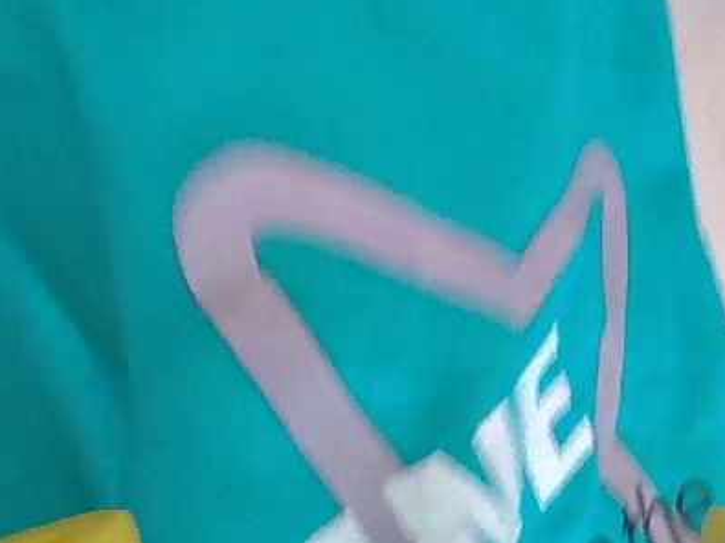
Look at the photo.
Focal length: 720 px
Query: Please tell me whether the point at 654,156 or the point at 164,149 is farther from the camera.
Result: the point at 654,156
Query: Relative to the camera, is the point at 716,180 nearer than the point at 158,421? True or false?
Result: false
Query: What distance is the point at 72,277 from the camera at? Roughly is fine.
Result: 0.12 meters
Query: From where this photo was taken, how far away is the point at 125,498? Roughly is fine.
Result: 0.12 meters
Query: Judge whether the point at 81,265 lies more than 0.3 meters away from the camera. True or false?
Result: false
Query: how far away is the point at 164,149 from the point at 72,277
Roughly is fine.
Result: 0.03 meters
